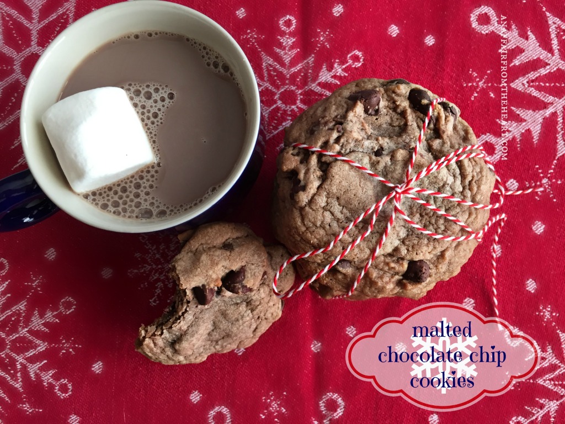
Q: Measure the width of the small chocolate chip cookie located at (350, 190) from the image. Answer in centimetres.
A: 7.8 cm
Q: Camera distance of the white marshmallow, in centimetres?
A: 25.2 cm
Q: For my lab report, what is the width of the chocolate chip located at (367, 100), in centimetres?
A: 1.0 cm
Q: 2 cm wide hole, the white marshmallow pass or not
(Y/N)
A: N
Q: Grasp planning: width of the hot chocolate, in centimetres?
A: 6.8 cm
